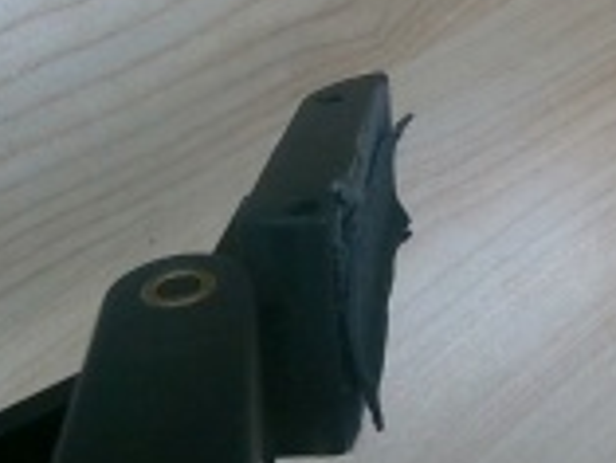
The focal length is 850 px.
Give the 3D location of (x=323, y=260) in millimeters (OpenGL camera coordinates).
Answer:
(2, -3, -81)

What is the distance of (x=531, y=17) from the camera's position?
0.701 feet

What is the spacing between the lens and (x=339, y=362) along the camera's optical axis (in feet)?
0.28

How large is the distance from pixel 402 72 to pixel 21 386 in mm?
105

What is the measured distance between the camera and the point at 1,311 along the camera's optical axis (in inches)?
7.28

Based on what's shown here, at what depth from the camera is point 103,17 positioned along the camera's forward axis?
0.626 feet

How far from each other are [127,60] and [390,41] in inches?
2.36

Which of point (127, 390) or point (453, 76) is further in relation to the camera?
point (453, 76)

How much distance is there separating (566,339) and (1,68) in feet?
0.47

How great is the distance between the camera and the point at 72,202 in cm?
18.8

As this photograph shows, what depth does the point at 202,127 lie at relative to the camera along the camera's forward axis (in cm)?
19.4

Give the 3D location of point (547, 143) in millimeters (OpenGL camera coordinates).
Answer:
(62, 23, -213)

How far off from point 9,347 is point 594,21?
0.16 meters

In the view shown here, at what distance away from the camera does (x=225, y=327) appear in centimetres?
7.3

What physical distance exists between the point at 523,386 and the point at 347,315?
13.8 cm

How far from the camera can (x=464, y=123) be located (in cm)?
20.8

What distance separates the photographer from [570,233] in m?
0.21

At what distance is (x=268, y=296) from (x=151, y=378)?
1.7 centimetres

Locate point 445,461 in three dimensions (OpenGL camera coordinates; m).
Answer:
(0.033, -0.054, -0.204)
